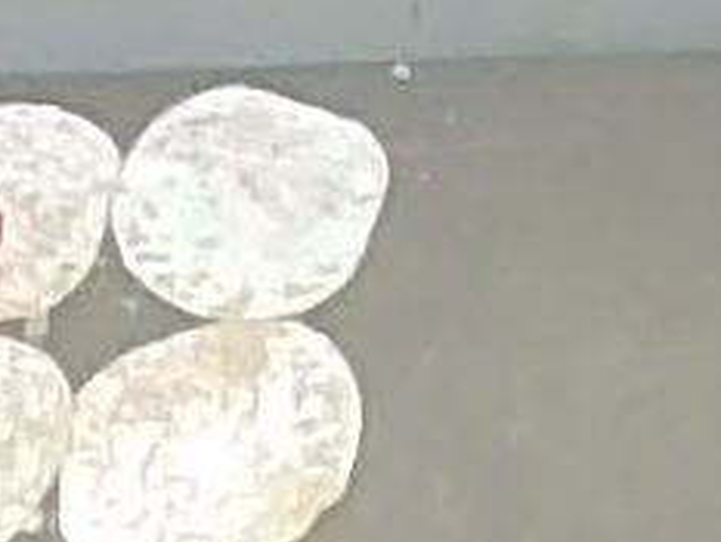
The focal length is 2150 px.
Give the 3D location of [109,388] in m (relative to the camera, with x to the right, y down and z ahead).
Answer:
(-0.071, 0.033, 0.616)

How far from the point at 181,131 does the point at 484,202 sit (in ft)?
0.328

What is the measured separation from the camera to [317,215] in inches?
25.44

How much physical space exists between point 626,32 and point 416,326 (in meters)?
0.146

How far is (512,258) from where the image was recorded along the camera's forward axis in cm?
62.7

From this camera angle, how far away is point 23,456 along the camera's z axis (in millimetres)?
604

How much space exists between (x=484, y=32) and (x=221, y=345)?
155 millimetres

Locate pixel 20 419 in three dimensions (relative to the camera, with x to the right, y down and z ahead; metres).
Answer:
(-0.096, 0.042, 0.612)

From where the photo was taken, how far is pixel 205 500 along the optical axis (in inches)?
23.14

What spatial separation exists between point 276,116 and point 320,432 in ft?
0.386

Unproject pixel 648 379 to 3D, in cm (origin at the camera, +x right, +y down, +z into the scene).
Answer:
(8.0, 3.0, 59.8)

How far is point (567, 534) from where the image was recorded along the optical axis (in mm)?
572

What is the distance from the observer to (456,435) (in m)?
0.594

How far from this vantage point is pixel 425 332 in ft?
2.019

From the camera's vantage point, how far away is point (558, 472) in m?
0.582

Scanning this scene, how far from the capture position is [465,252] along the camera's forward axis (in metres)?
0.631

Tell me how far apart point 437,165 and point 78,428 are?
0.136 meters
